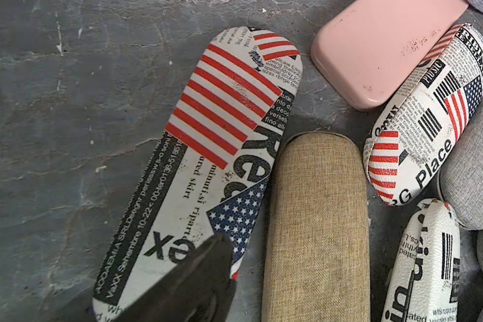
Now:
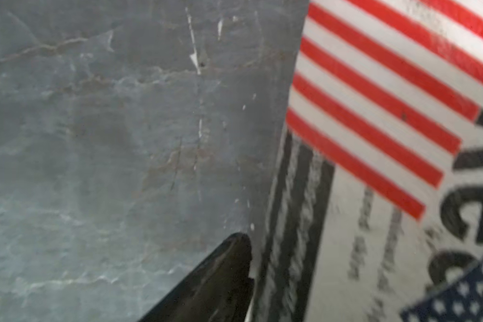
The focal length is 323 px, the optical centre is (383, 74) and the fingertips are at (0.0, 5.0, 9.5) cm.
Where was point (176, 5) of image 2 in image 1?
[50, 20]
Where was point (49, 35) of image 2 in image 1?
out of view
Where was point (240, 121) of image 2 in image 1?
[89, 80]
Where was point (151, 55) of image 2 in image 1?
[26, 45]
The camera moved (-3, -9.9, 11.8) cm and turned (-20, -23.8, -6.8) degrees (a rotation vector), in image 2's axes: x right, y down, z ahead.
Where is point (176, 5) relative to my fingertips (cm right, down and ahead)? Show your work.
In image 1: (50, 20)
Lens distortion: small
Corrected for the turn = (50, 20) rotated by (20, 23.8, 6.8) degrees = (242, -104)
Parallax in y = -104 - 5 = -109 px
Pixels from centre = -104 - 74 = -178 px
Depth = (focal length · move down - pixels from centre · move ahead) / parallax = (323 · (-9.9) - (-178) · 11.8) / (-109) = (-3197.7 - (-2100.4)) / (-109) = -1097.3 / (-109) = 10.1 cm
Right of the camera ≈ -6.5 cm
Down from the camera ≈ -2.0 cm
From the fingertips = (right, down, depth) - fingertips = (-6.5, -2.0, 10.1) - (0.0, 5.0, 9.5) = (-6.5, -7.0, 0.6) cm
Would the fingertips close on that exact spot? no
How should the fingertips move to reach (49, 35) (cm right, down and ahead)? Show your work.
In image 1: out of view, so can't triangulate
Depth ≈ 10.1 cm
Right of the camera = (x - centre x) · depth / focal length = (49 - 383) · 10.1 / 323 = -10.4 cm
Down from the camera = (y - centre y) · depth / focal length = (35 - 74) · 10.1 / 323 = -1.2 cm
From the fingertips = (right, down, depth) - fingertips = (-10.4, -1.2, 10.1) - (0.0, 5.0, 9.5) = (-10.4, -6.2, 0.6) cm
Would the fingertips close on that exact spot? no
